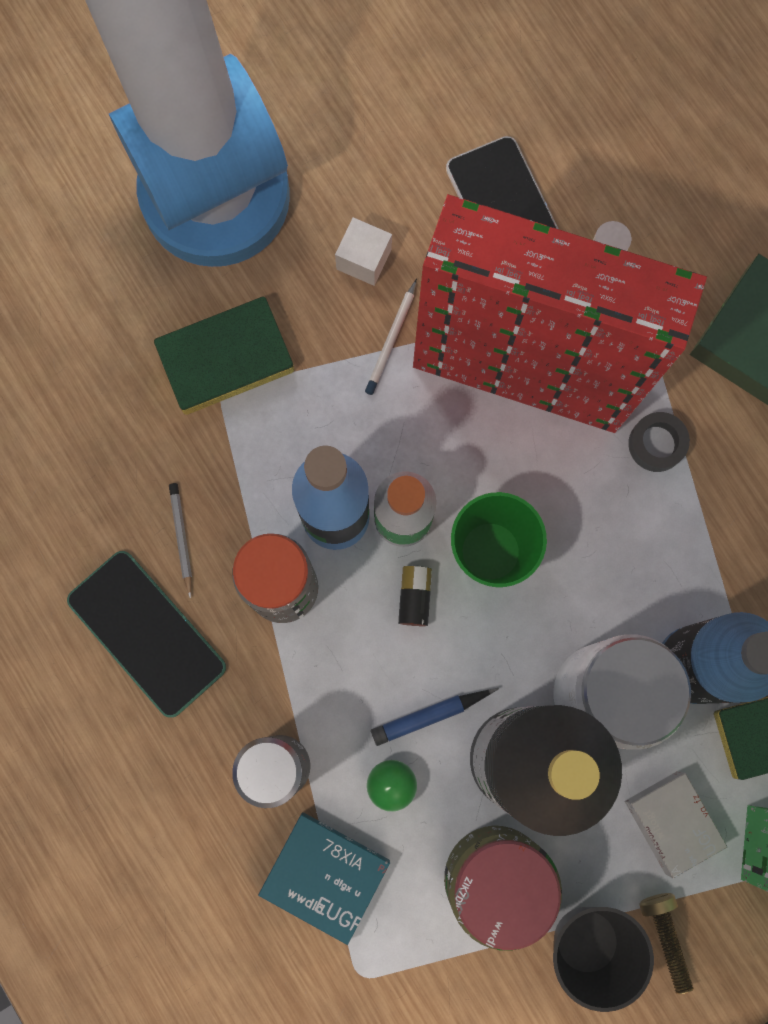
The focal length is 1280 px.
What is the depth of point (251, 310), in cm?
114.4
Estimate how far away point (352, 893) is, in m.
1.063
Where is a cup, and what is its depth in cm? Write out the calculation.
Location: (602, 958)
Edges: (603, 907), (603, 1011)
Span in the image = 1011 - 907 = 104 px
True span: about 8.3 cm
Distance = focal length * true span / span in the image = 1280 * 8.3 / 104 = 102.2 cm
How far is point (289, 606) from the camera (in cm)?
100.3
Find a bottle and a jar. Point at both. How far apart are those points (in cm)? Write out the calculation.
Bottle: pixel (724, 658), depth: about 94.9 cm
Jar: pixel (502, 888), depth: about 98.6 cm
Offset across the image: about 24.2 cm
Depth offset = 98.6 - 94.9 = 3.7 cm
Straight-line distance = sqrt(offset across the image^2 + depth offset^2) = sqrt(24.2^2 + 3.7^2) = 24.5 cm
